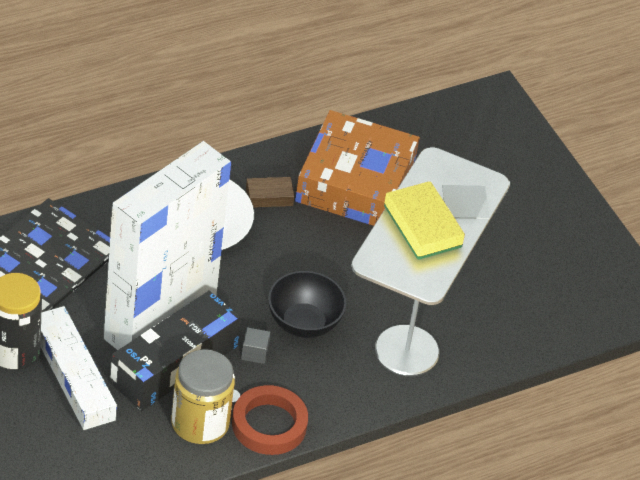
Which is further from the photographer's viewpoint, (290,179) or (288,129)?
(288,129)

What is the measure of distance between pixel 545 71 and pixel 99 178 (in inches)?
40.02

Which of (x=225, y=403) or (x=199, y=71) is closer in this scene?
(x=225, y=403)

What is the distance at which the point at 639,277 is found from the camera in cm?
419.2

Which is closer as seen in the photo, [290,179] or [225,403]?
[225,403]

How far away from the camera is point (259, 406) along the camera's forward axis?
12.933ft

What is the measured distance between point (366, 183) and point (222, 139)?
4.445 feet

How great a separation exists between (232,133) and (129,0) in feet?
1.450

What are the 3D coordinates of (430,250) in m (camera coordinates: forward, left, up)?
(3.771, -0.155, -0.015)

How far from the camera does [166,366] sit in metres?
3.886

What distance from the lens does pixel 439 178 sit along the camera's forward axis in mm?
3887

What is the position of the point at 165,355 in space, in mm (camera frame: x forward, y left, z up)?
(3899, 225, -168)

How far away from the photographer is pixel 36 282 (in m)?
3.875

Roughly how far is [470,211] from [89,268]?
2.026ft

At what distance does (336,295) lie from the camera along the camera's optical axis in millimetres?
4058

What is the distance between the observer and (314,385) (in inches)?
156.67

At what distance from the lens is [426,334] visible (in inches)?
159.77

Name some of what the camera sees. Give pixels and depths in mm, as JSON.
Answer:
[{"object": "block", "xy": [255, 345], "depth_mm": 3973}, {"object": "book", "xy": [53, 251], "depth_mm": 4092}]
